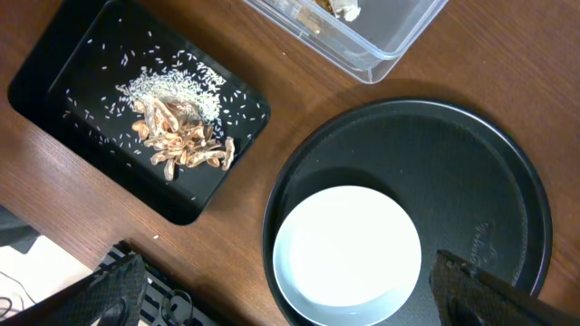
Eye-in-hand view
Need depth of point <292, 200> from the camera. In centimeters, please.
38.6

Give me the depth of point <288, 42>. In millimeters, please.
375

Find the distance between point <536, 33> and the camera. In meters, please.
0.372

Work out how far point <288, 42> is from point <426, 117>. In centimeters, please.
20.1

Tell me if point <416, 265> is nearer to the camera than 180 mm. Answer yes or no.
No

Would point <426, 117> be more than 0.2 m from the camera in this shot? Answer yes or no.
Yes

